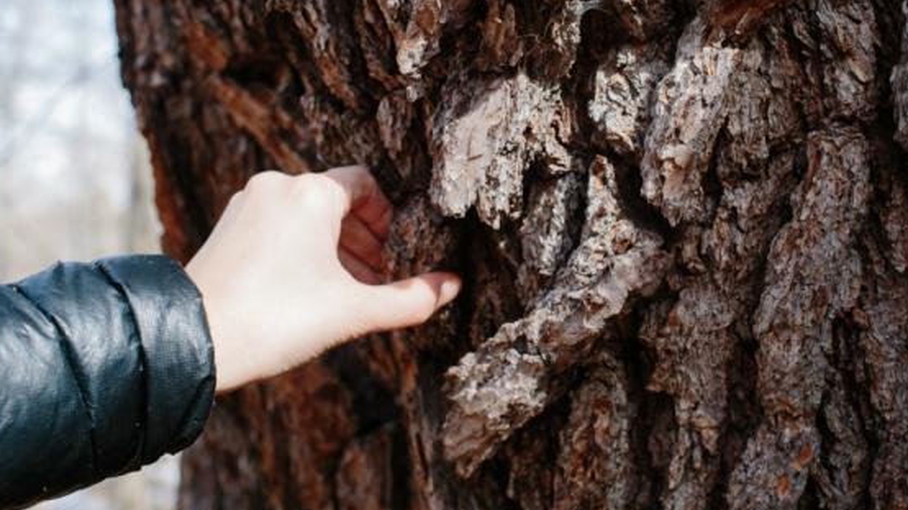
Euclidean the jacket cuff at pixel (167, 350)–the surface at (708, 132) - 13.9 inches.
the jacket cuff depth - 23.7 inches.
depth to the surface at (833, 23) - 25.6 inches.
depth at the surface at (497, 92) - 26.8 inches.
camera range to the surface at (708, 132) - 25.4 inches.
